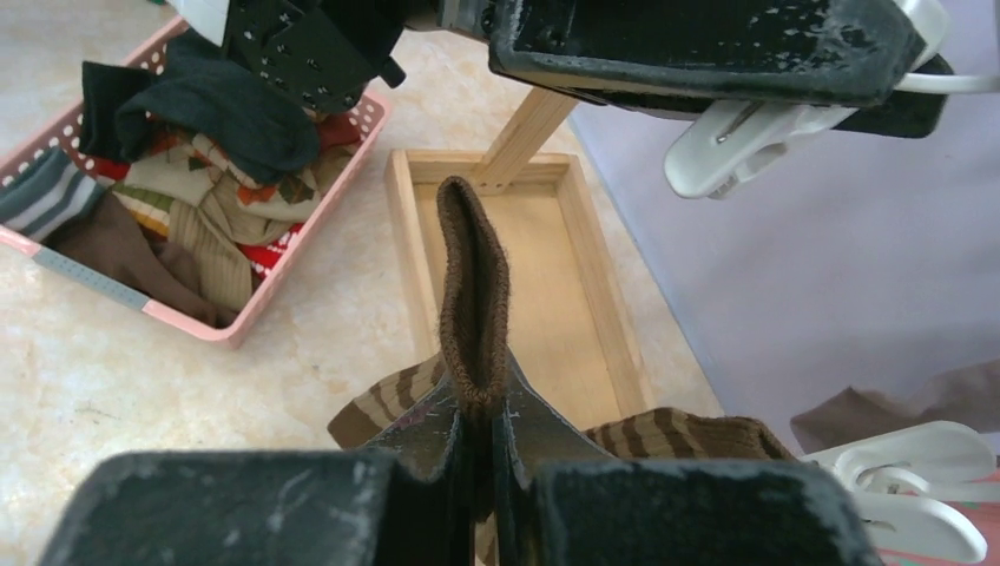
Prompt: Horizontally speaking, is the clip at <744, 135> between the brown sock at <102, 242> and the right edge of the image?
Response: yes

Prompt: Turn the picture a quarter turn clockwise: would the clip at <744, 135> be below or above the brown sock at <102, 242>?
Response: below

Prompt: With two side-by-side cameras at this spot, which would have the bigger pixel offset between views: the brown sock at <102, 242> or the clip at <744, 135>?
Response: the clip

